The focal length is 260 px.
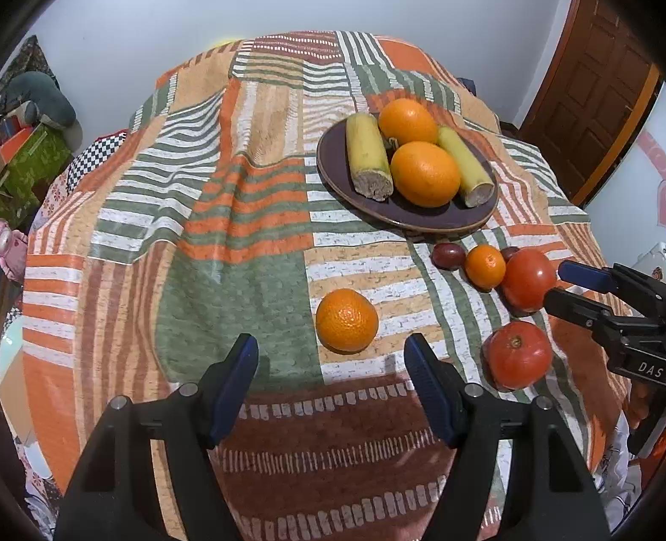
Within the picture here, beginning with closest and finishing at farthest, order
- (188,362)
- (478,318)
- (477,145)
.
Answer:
(188,362), (478,318), (477,145)

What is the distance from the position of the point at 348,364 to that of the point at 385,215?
118mm

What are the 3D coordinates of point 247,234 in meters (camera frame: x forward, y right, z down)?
(0.203, -0.069, -0.029)

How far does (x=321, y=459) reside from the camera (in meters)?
0.117

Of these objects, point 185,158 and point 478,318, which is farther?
point 185,158

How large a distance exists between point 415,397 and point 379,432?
0.097 ft

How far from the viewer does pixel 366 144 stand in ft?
0.709

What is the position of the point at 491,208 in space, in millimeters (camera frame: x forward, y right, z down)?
(211, 150, -59)

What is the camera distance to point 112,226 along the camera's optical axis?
17.5cm

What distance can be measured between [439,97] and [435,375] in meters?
0.472

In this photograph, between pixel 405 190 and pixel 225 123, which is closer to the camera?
pixel 405 190

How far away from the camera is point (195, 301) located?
0.156 meters

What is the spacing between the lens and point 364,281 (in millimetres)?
182

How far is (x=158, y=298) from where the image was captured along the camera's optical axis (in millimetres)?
139

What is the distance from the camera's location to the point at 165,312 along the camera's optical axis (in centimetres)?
13.6

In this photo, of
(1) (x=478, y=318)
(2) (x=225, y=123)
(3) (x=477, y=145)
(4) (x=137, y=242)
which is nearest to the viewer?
(1) (x=478, y=318)

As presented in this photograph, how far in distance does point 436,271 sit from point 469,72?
1.742 metres

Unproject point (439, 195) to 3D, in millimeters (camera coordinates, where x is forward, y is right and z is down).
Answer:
(195, 87, -61)

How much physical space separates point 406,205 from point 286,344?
154mm

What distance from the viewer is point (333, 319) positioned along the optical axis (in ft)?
0.460

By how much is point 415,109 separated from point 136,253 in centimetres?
29.1

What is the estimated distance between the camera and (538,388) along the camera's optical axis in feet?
0.442

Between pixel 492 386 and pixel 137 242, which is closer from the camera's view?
pixel 492 386
